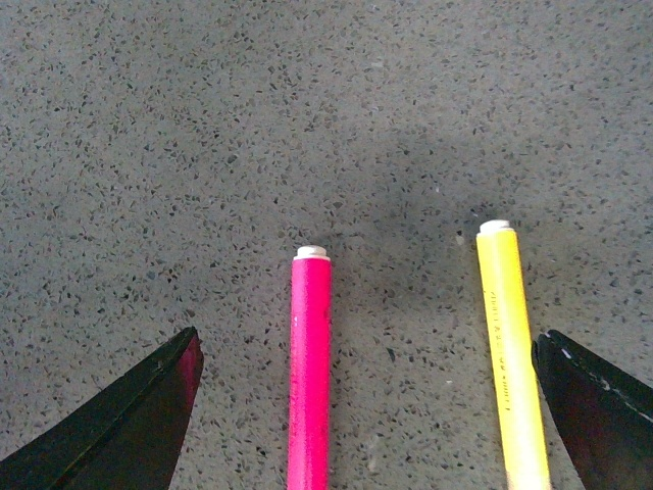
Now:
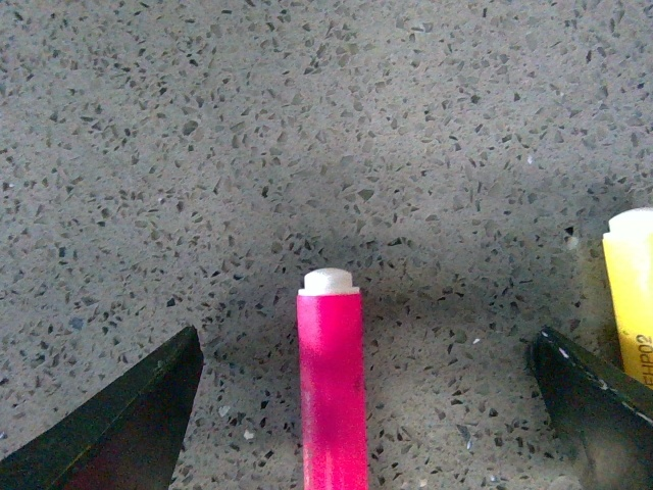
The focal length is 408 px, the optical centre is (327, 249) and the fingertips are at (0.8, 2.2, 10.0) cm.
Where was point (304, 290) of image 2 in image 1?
[297, 256]
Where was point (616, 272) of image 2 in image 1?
[482, 256]
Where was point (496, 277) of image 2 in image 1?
[414, 258]
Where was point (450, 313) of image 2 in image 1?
[385, 279]
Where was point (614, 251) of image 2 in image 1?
[481, 244]
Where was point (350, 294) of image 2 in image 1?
[325, 260]
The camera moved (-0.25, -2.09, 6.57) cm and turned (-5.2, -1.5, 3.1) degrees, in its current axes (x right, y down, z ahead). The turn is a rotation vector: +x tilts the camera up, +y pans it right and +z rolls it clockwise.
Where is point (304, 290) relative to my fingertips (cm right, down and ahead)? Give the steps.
In image 1: (297, 256)
Lens distortion: small
Corrected for the turn = (297, 256) rotated by (5.2, 1.5, -3.1) degrees = (307, 220)
Disparity in y = 220 - 290 = -70 px
Pixels from centre = 220 - 249 = -29 px
Depth = (focal length · move down - pixels from centre · move ahead) / disparity = (408 · (-2.09) - (-29) · 6.57) / (-70) = (-852.72 - (-190.53)) / (-70) = -662.19 / (-70) = 9.5 cm
Right of the camera = (x - centre x) · depth / focal length = (304 - 327) · 9.5 / 408 = -0.5 cm
Down from the camera = (y - centre y) · depth / focal length = (290 - 249) · 9.5 / 408 = 1.0 cm
From the fingertips = (right, down, depth) - fingertips = (-0.5, 1.0, 9.5) - (0.8, 2.2, 10.0) = (-1.3, -1.2, -0.5) cm
If I closed now, would that point be between the fingertips? maybe
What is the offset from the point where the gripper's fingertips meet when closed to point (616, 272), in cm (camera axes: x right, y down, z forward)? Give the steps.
In image 1: (482, 256)
Lens distortion: small
Corrected for the turn = (482, 256) rotated by (5.2, 1.5, -3.1) degrees = (494, 210)
Disparity in x = 494 - 616 = -122 px
Pixels from centre = 494 - 327 = 167 px
Depth = (focal length · move right - pixels from centre · move ahead) / disparity = (408 · (-0.25) - 167 · 6.57) / (-122) = (-102 - 1097.19) / (-122) = -1199.19 / (-122) = 9.8 cm
Right of the camera = (x - centre x) · depth / focal length = (616 - 327) · 9.8 / 408 = 6.9 cm
Down from the camera = (y - centre y) · depth / focal length = (272 - 249) · 9.8 / 408 = 0.6 cm
From the fingertips = (right, down, depth) - fingertips = (6.9, 0.6, 9.8) - (0.8, 2.2, 10.0) = (6.1, -1.6, -0.2) cm
If I closed now, would that point be between the fingertips? no
